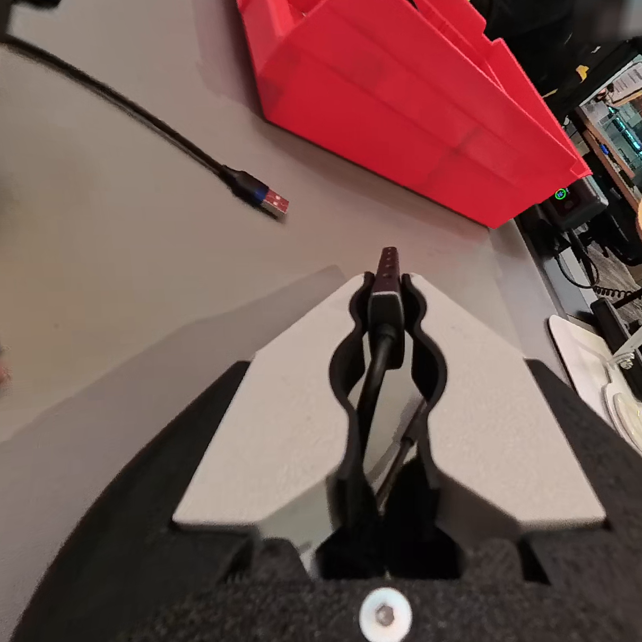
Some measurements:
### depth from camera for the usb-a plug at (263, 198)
Around 224 mm.

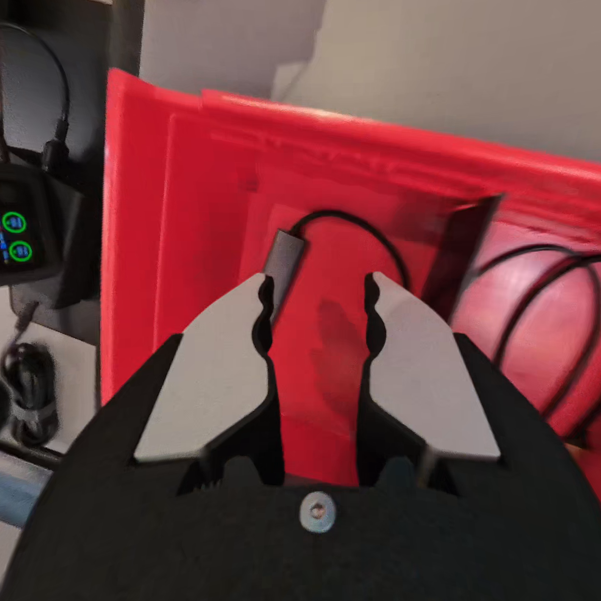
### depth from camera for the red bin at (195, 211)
Around 167 mm.

